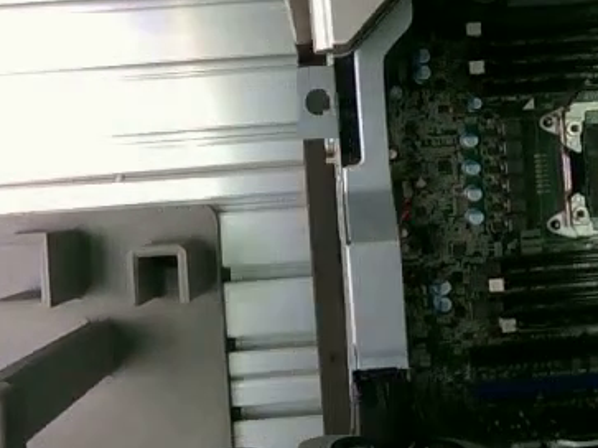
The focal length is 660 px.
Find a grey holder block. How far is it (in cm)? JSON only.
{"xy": [61, 249], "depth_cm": 34.0}
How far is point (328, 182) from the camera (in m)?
0.352
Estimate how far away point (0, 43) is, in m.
0.369
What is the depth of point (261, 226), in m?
0.371
